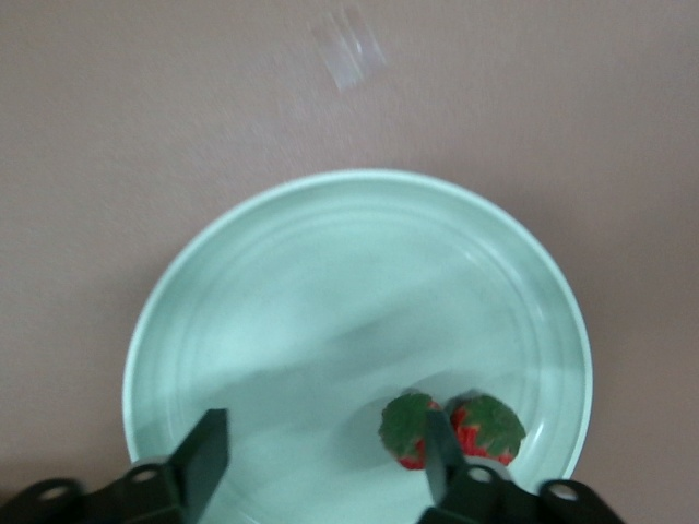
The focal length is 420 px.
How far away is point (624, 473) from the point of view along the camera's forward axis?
0.725 feet

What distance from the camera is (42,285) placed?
0.603ft

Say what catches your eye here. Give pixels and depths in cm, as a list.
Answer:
- plate [327,285]: 19.0 cm

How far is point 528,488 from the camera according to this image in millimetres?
198

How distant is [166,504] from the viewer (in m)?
0.092

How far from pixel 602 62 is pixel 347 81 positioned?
115 millimetres

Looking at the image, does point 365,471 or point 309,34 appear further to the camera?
point 365,471

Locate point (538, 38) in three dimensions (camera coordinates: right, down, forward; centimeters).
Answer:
(8.2, -10.1, 18.5)

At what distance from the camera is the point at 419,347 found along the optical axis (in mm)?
198

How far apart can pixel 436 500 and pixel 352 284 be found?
9.2 cm

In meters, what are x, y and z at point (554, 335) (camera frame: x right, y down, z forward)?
(0.090, 0.031, 0.189)

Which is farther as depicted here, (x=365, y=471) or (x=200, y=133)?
(x=365, y=471)

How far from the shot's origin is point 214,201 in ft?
0.605

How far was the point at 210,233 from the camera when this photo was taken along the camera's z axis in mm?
162

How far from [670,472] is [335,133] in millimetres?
245

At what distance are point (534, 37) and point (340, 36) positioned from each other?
0.281ft

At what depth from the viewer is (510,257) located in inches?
7.15
